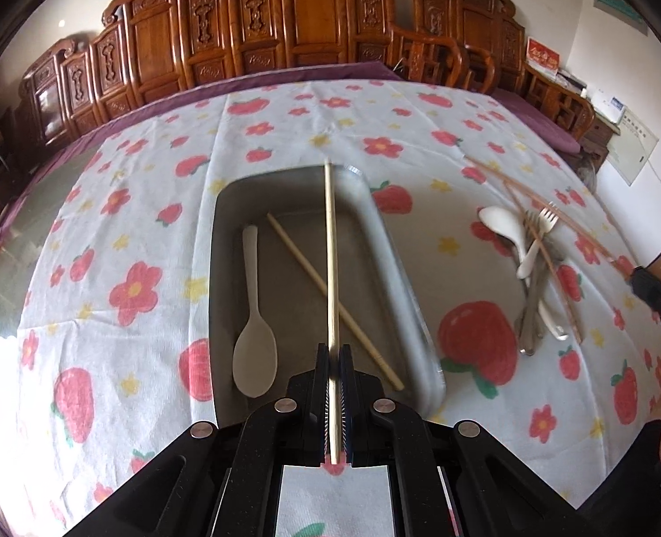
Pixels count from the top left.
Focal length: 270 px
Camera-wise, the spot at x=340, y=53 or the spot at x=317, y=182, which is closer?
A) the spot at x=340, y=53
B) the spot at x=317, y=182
B)
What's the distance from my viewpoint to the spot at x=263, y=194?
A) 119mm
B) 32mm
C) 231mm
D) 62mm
C)
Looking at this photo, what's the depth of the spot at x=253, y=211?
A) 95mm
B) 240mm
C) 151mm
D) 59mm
B)
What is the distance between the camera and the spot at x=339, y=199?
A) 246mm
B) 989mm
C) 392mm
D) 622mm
A)
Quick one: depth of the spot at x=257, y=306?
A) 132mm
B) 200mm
B)
